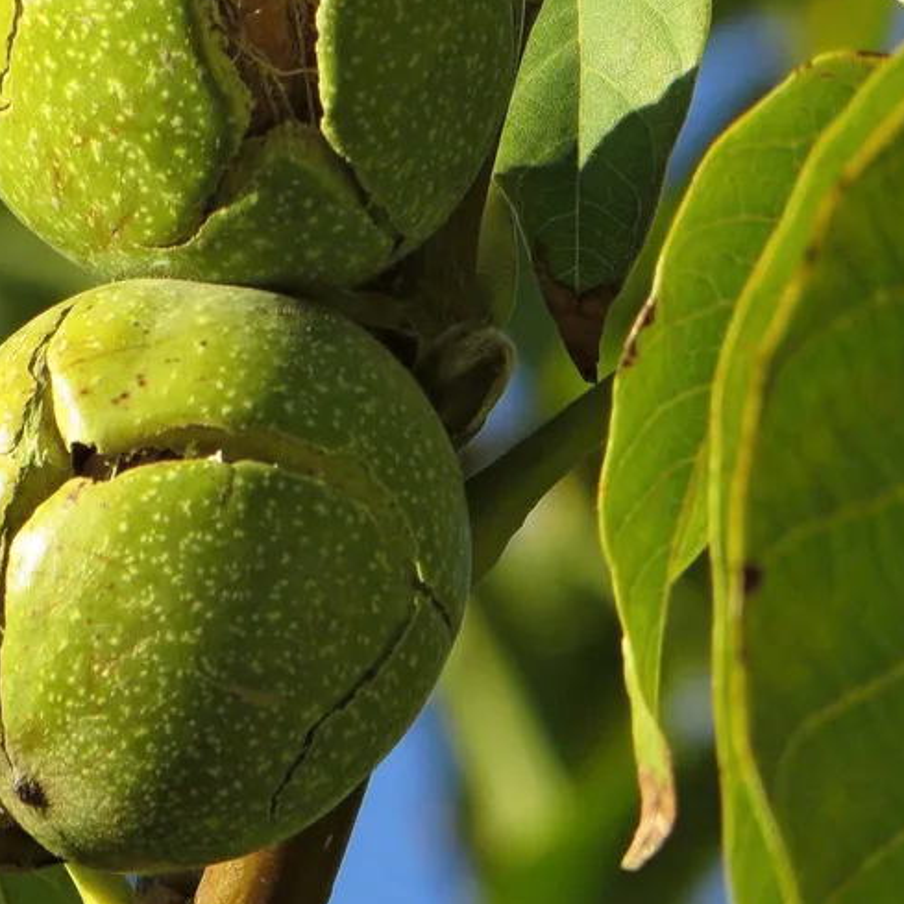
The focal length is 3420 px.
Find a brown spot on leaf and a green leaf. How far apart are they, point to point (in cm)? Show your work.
Brown spot on leaf: at (579, 318), depth ≈ 28.9 cm
Green leaf: at (683, 387), depth ≈ 24.9 cm
Gap in the image plane ≈ 0.5 cm
Depth gap = 28.9 - 24.9 = 4.0 cm
Straight-line distance = √(gap in the image plane² + depth gap²) = √(0.5² + 4.0²) = 4.0 cm
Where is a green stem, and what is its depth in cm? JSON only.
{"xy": [533, 474], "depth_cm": 27.3}
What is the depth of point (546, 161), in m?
0.299
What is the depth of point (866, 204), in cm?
21.7
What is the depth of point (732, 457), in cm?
21.6
